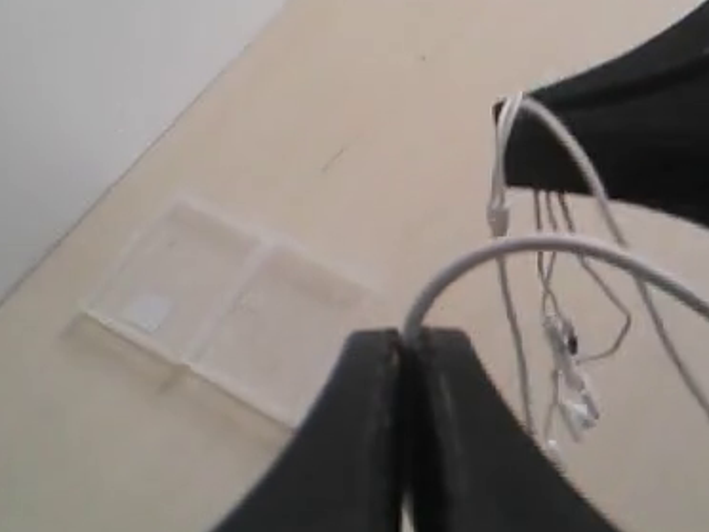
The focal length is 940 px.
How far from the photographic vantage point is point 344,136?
2.387ft

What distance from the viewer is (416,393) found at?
105mm

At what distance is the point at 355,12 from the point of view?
792 mm

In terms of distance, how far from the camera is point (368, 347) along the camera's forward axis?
11.1cm

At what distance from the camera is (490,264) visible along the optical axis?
65.1cm

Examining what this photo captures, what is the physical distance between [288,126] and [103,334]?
20.8 cm

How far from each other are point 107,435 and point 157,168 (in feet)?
0.69

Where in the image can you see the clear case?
[223,307]

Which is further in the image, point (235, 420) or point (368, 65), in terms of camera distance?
point (368, 65)

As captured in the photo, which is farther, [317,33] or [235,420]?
[317,33]

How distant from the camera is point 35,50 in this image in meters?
0.62

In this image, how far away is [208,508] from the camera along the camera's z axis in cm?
60.3

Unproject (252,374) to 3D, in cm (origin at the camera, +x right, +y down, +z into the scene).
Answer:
(-6.7, 7.1, 64.1)

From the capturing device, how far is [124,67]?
69.6 centimetres

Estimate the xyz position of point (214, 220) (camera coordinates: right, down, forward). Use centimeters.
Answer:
(-10.5, -3.5, 70.8)

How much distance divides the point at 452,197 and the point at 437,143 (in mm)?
51

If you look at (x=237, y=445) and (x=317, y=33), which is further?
(x=317, y=33)

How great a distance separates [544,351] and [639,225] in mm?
116
